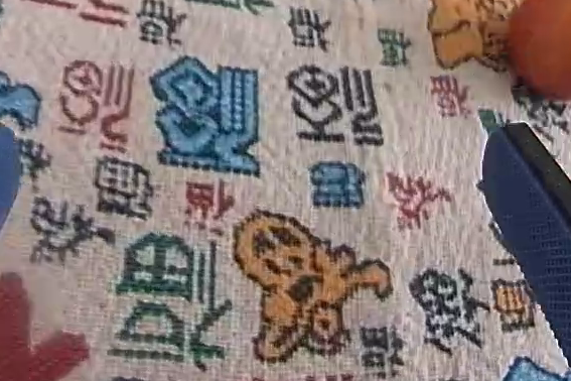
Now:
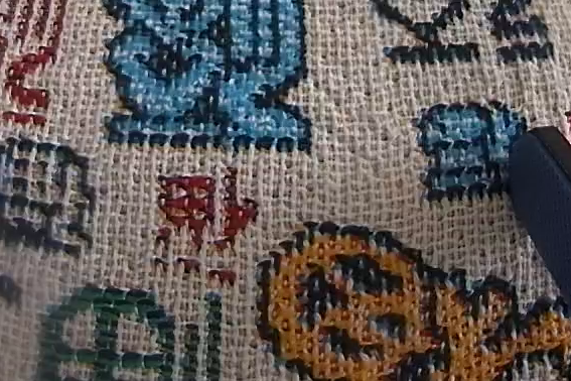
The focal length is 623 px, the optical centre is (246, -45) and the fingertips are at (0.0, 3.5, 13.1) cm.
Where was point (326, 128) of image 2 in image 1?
[267, 166]
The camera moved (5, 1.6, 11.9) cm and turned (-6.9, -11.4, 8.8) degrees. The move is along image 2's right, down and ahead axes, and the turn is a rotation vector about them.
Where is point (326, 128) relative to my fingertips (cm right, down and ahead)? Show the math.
Same point in image 1: (267, 166)
Lens distortion: small
With the camera's turn undone = (267, 166) rotated by (6.9, 11.4, -8.8) degrees = (417, 75)
Disparity in x = 417 - 326 = 91 px
Pixels from centre = 417 - 246 = 171 px
Depth = (focal length · move right - pixels from centre · move ahead) / disparity = (623 · 5 - 171 · 11.9) / 91 = (3115 - 2034.9) / 91 = 1080.1 / 91 = 11.9 cm
Right of the camera = (x - centre x) · depth / focal length = (326 - 246) · 11.9 / 623 = 1.5 cm
Down from the camera = (y - centre y) · depth / focal length = (128 - (-45)) · 11.9 / 623 = 3.3 cm
Offset = (right, down, depth) - fingertips = (1.5, 3.3, 11.9) - (0.0, 3.5, 13.1) = (1.5, -0.2, -1.2) cm
Between the fingers? yes
